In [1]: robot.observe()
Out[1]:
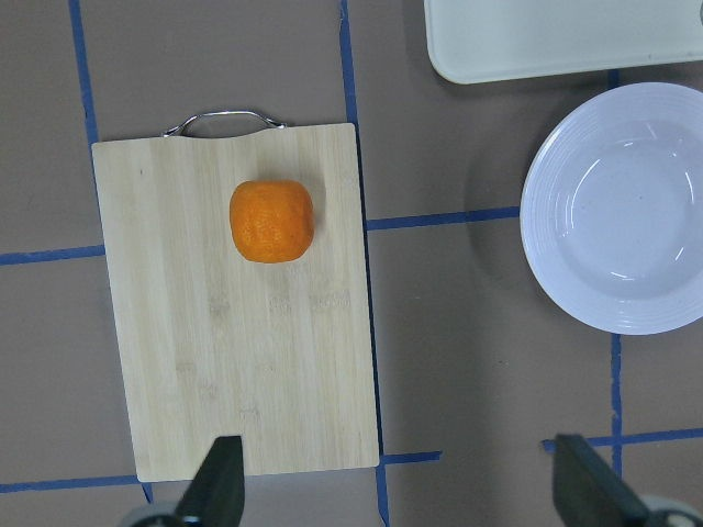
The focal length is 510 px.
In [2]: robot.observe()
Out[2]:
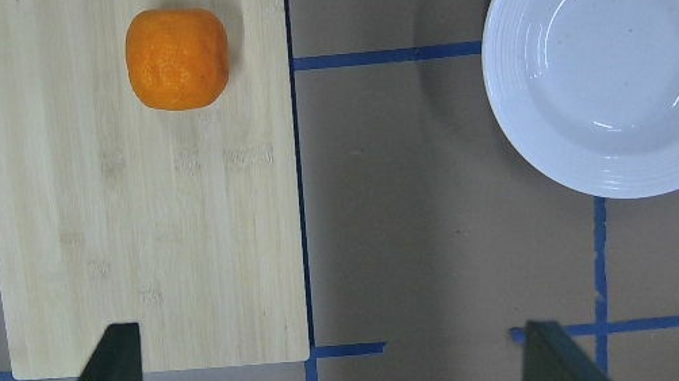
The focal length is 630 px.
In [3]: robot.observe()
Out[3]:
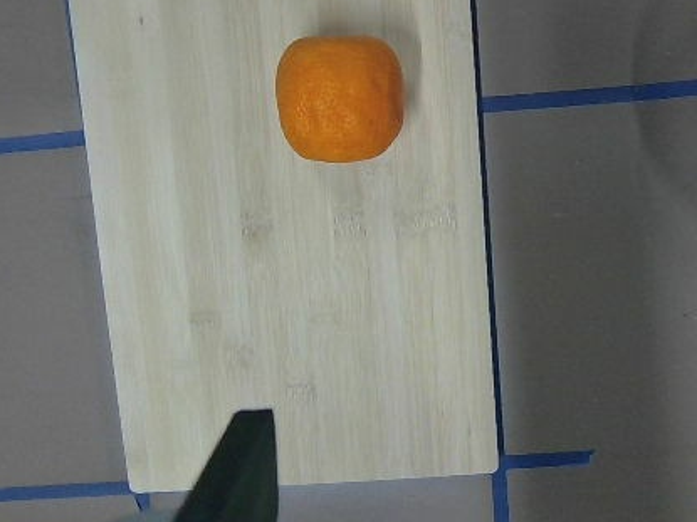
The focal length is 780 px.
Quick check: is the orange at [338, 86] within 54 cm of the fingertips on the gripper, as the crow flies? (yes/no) Yes
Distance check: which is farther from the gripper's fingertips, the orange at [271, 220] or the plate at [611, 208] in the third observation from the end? plate
